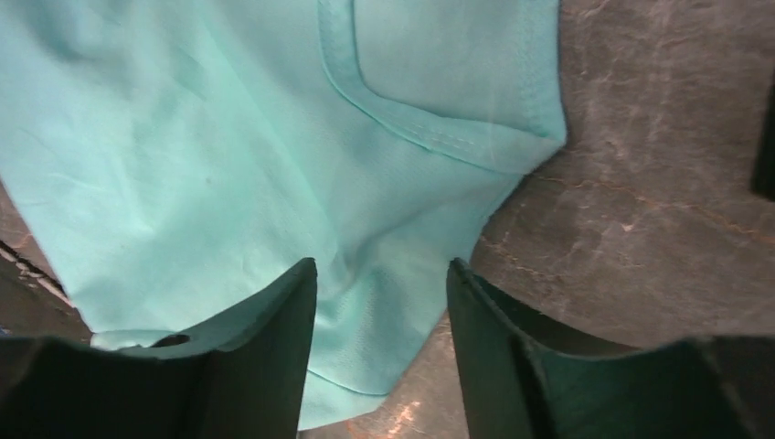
Counting only the direction the gripper points, the garment at 240,136 is ahead of the jaw tips by six centimetres.
I need to move sideways to line up with the garment at 240,136, and the move is six centimetres left.
